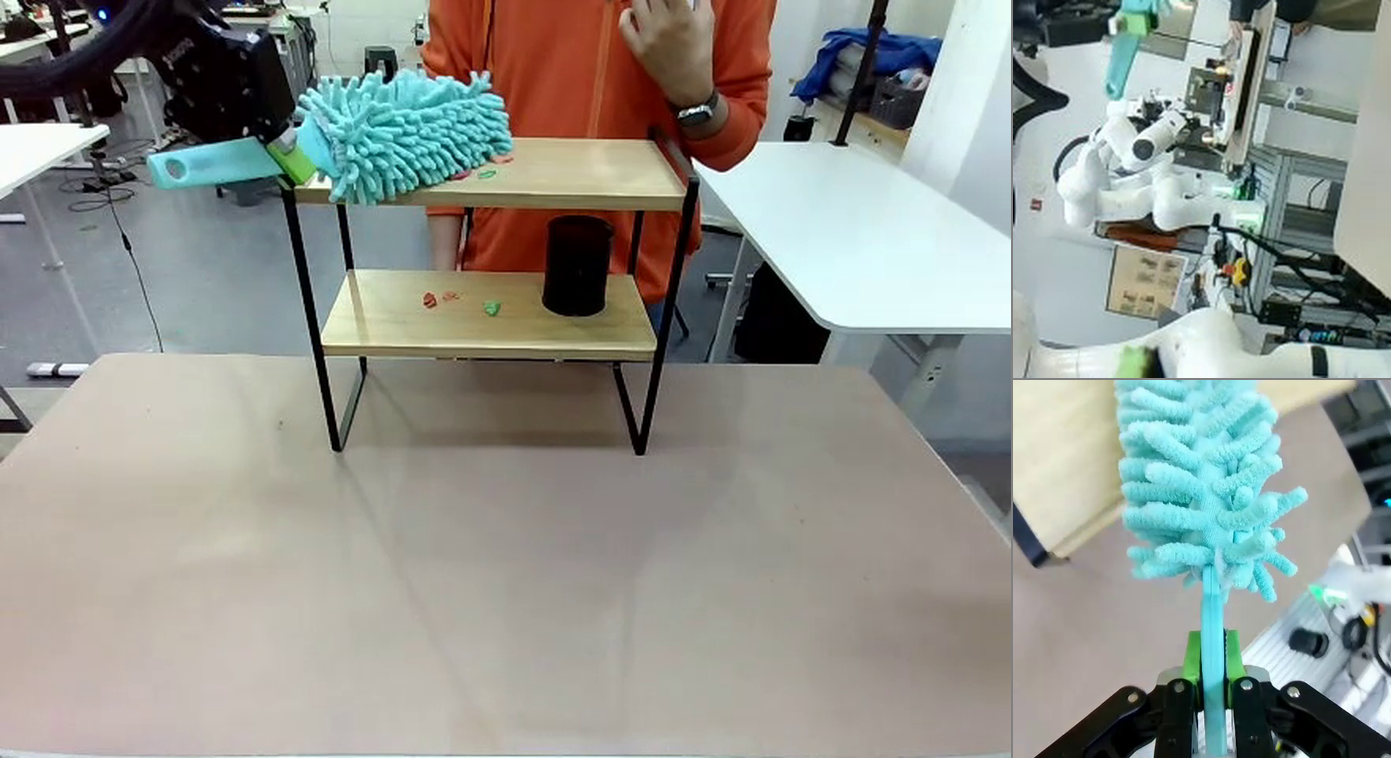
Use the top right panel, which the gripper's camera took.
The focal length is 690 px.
Which of pixel (1071, 290) and pixel (1034, 90) is at the greater distance from the camera?
Measured from the camera, the farther of pixel (1071, 290) and pixel (1034, 90) is pixel (1071, 290).
Need depth of pixel (1055, 260) from the camera. No need to be exact.
The camera sees pixel (1055, 260) at a depth of 18 feet.
What distance separates pixel (1248, 235) from the camera? No need to be exact.
The range from the camera to pixel (1248, 235) is 8 feet.
Between pixel (1310, 333) and pixel (1036, 203), which is nearer the lens?
In this photo, of pixel (1036, 203) and pixel (1310, 333), the one closer to the camera is pixel (1310, 333).
Depth reading at pixel (1034, 283)? No need to be exact.
The camera is separated from pixel (1034, 283) by 18 feet.
How far from pixel (1071, 290) is pixel (1034, 283)? No need to be exact.
Pixel (1034, 283) and pixel (1071, 290) are 1 foot apart.
